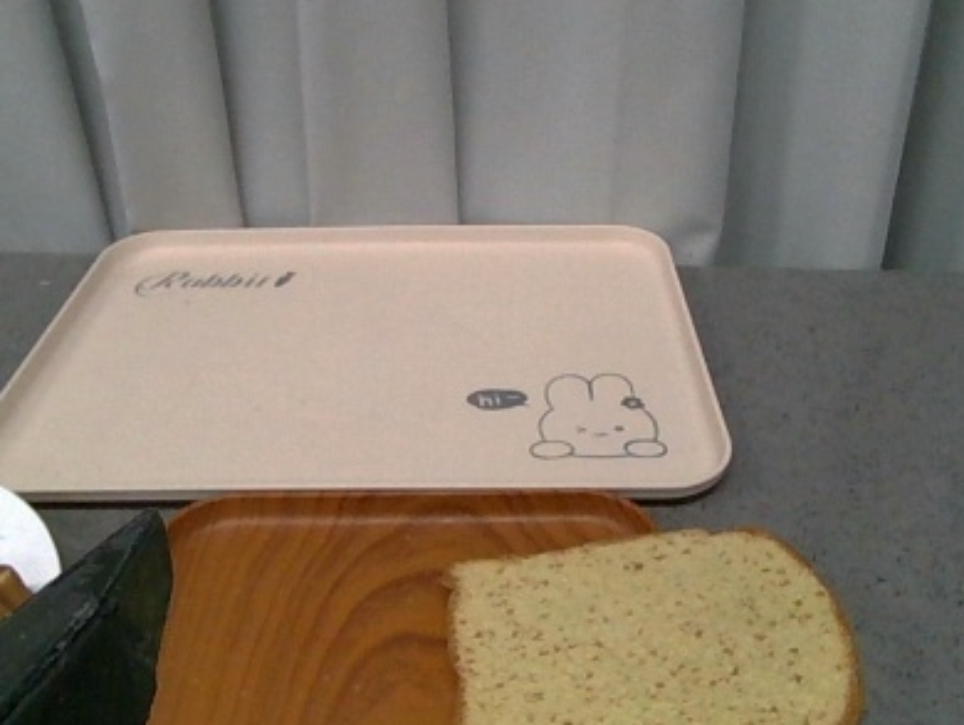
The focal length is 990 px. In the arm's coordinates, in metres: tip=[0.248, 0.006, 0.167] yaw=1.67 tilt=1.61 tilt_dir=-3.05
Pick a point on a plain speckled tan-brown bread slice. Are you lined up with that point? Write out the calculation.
Plain speckled tan-brown bread slice: pixel (646, 676)
Where the gripper would land if lowered straight down: below the image
Gap right in the image ≈ 0.046 m
Gap up in the image ≈ 0.167 m
Image right, in the arm's axes = (cos(yaw), sin(yaw)) = (cos(1.67), sin(1.67)) = (-0.099, 0.995)
Image up, in the arm's axes = (-sin(yaw), cos(yaw)) = (-0.995, -0.099)
Move = gap right · image right + gap up · image up = 0.046 · (-0.099, 0.995) + 0.167 · (-0.995, -0.099) = (-0.171, 0.029) m
New position = tip + move = (0.248, 0.006) + (-0.171, 0.029) = (0.077, 0.035) m
Length of the move = √((-0.171)² + 0.029²) = 0.173 m
Lined up (within 0.02 m)? 0.173 ≥ 0.02, so no
